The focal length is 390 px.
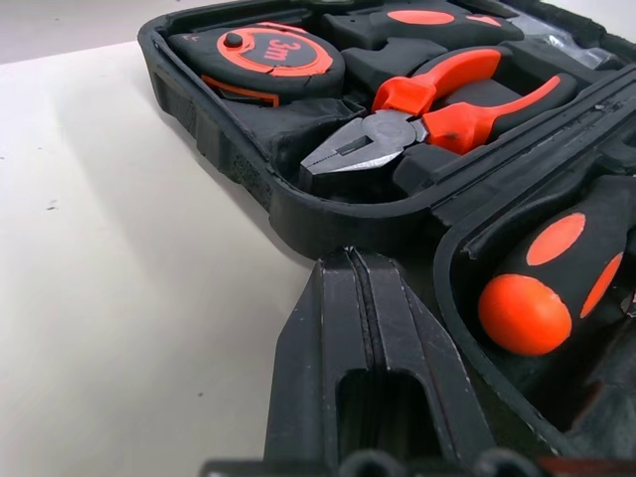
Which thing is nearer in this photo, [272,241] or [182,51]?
[272,241]

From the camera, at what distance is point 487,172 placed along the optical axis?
11.4cm

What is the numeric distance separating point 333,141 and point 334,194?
0.017m

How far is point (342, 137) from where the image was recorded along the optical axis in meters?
0.124

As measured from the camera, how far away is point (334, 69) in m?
0.150

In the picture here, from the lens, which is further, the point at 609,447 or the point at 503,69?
the point at 503,69

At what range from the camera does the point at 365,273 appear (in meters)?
0.081

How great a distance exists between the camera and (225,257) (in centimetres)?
11.6

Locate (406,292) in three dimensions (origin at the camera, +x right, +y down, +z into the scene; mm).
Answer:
(17, 10, 76)

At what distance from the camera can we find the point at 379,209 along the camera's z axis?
9.8 cm

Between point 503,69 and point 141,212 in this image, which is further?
point 503,69

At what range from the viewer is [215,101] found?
12.4 centimetres

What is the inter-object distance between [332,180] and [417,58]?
0.093 metres

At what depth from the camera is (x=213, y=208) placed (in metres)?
0.128

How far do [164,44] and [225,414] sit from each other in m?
0.128

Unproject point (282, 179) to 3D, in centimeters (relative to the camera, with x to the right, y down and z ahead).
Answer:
(-0.9, -1.7, 10.7)

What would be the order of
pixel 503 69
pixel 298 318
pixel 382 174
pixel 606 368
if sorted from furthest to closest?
1. pixel 503 69
2. pixel 382 174
3. pixel 606 368
4. pixel 298 318

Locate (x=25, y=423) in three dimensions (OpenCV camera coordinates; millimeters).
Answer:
(-62, 39, 82)

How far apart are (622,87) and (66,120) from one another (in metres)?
0.220

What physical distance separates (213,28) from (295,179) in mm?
95

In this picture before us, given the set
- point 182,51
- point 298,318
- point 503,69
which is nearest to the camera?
point 298,318

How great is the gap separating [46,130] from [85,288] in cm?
7.7

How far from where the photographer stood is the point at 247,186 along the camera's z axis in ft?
0.405
